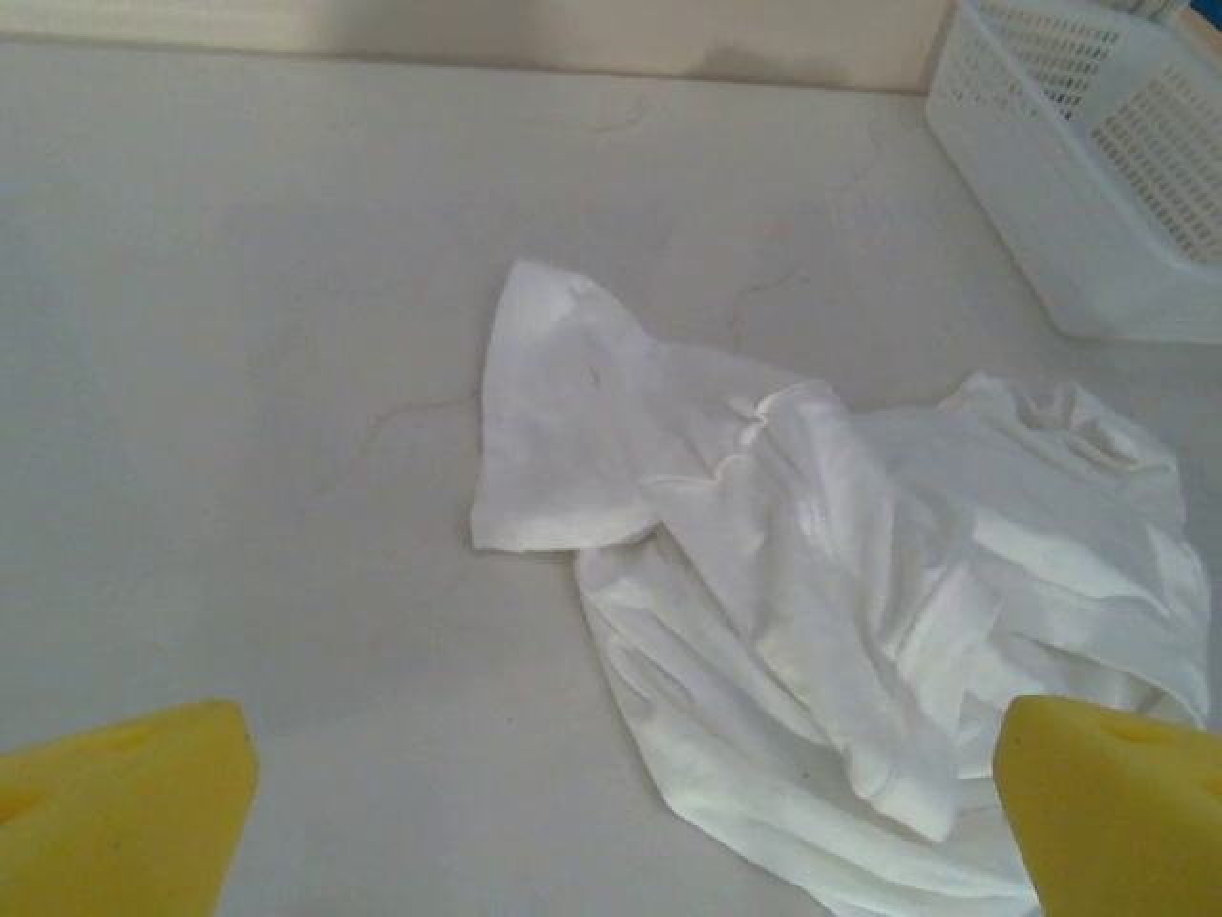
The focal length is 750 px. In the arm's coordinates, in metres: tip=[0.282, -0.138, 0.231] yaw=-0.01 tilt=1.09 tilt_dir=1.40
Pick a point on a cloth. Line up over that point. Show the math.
Cloth: pixel (778, 667)
Where the gripper would land: (448, 899)
Error right in the picture ≈ 0.126 m
Error up in the picture ≈ 0.086 m
Picture right, in the arm's axes = (cos(yaw), sin(yaw)) = (cos(-0.01), sin(-0.01)) = (1.000, -0.010)
Picture up, in the arm's axes = (-sin(yaw), cos(yaw)) = (0.010, 1.000)
Move = error right × picture right + error up × picture up = 0.126 × (1.000, -0.010) + 0.086 × (0.010, 1.000) = (0.127, 0.085) m
New position = tip + move = (0.282, -0.138) + (0.127, 0.085) = (0.409, -0.053) m
Length of the move = √(0.127² + 0.085²) = 0.153 m
Lined up to begin with (within 0.02 m)? 0.153 ≥ 0.02, so no
